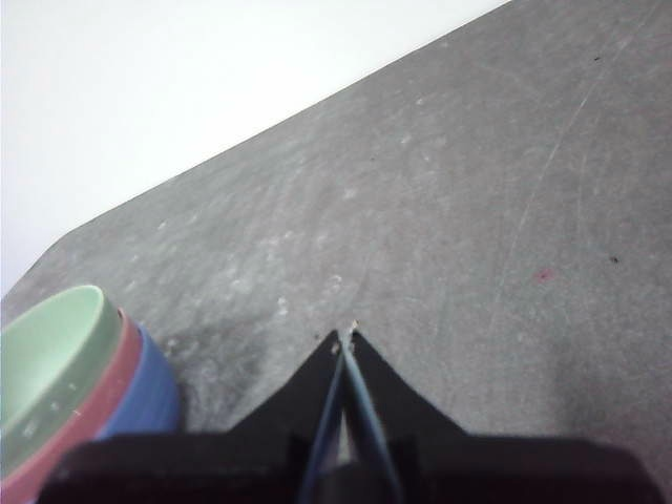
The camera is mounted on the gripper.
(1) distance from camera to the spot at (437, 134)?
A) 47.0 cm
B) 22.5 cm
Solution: A)
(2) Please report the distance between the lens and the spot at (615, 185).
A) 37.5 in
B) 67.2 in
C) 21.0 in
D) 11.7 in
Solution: D)
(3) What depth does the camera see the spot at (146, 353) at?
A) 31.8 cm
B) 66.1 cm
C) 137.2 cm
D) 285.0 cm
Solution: A)
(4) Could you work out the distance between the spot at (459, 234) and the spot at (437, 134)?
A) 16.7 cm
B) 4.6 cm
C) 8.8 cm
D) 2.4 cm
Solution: A)
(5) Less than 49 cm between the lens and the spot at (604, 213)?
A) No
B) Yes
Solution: B)
